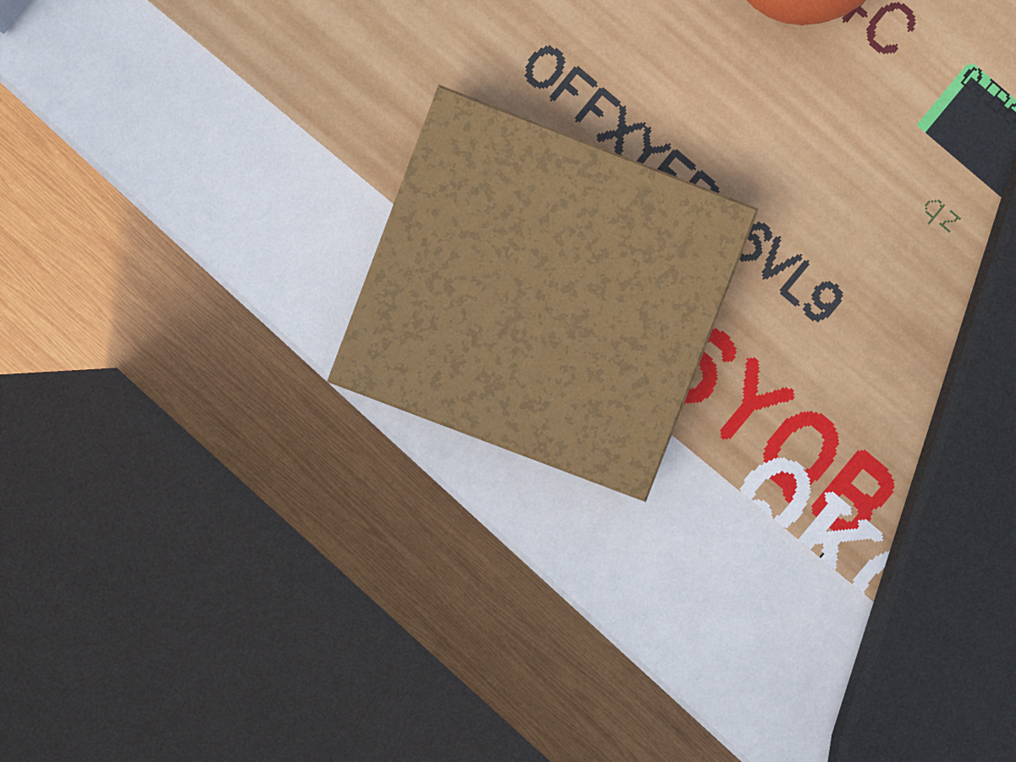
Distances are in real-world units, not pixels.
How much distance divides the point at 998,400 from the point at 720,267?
87mm

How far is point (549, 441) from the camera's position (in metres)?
0.259

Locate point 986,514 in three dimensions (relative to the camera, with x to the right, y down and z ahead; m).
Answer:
(0.129, 0.036, 0.278)

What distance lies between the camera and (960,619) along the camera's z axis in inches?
10.97

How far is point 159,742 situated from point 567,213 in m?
0.458

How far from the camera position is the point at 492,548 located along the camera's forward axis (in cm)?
113.1

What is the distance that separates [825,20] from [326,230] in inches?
5.56

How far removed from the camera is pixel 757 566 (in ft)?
0.945

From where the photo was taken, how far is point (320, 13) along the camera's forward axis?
0.280 metres

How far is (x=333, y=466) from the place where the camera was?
3.690ft

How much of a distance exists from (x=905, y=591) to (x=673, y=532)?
2.49 inches

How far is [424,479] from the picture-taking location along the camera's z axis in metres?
1.127

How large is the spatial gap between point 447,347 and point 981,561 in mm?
155

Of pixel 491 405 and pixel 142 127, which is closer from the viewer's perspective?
pixel 491 405

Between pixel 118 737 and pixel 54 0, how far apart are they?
413mm

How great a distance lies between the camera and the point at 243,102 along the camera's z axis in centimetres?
28.1

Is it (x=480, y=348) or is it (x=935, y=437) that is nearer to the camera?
(x=480, y=348)

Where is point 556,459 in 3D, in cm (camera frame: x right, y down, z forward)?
(1.2, 2.0, 26.0)

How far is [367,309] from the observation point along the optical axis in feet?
0.845

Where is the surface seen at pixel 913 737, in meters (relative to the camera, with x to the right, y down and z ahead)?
(0.110, 0.097, 0.280)
